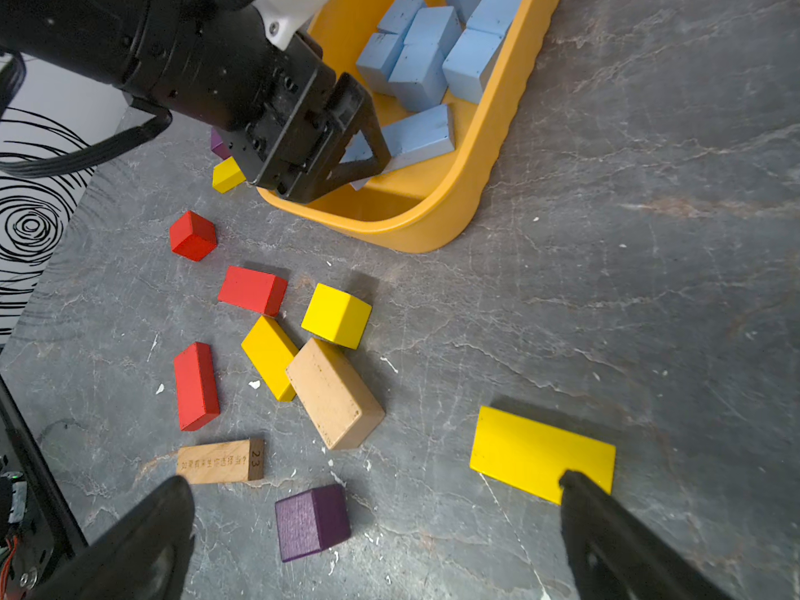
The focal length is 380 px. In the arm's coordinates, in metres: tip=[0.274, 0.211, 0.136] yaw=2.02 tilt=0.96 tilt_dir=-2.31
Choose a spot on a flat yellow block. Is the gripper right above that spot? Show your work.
Flat yellow block: at (531, 449)
Going straight down, the gripper lands at: (483, 470)
Offset right in the image ≈ 0.024 m
Offset up in the image ≈ 0.009 m
Image right, in the arm's axes = (cos(yaw), sin(yaw)) = (cos(2.02), sin(2.02)) = (-0.434, 0.901)
Image up, in the arm's axes = (-sin(yaw), cos(yaw)) = (-0.901, -0.434)
Move = offset right × image right + offset up × image up = 0.024 × (-0.434, 0.901) + 0.009 × (-0.901, -0.434) = (-0.019, 0.018) m
New position = tip + move = (0.274, 0.211) + (-0.019, 0.018) = (0.255, 0.229) m
Length of the move = √((-0.019)² + 0.018²) = 0.026 m
Lined up (within 0.02 m)? 0.026 ≥ 0.02, so no
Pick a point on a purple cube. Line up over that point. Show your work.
Purple cube: at (311, 522)
Going straight down, the gripper lands at: (483, 470)
Offset right in the image ≈ -0.092 m
Offset up in the image ≈ -0.027 m
Image right, in the arm's axes = (cos(yaw), sin(yaw)) = (cos(2.02), sin(2.02)) = (-0.434, 0.901)
Image up, in the arm's axes = (-sin(yaw), cos(yaw)) = (-0.901, -0.434)
Move = offset right × image right + offset up × image up = -0.092 × (-0.434, 0.901) + (-0.027) × (-0.901, -0.434) = (0.064, -0.071) m
New position = tip + move = (0.274, 0.211) + (0.064, -0.071) = (0.338, 0.140) m
Length of the move = √(0.064² + (-0.071)²) = 0.096 m
Lined up to begin with (within 0.02 m)? 0.096 ≥ 0.02, so no
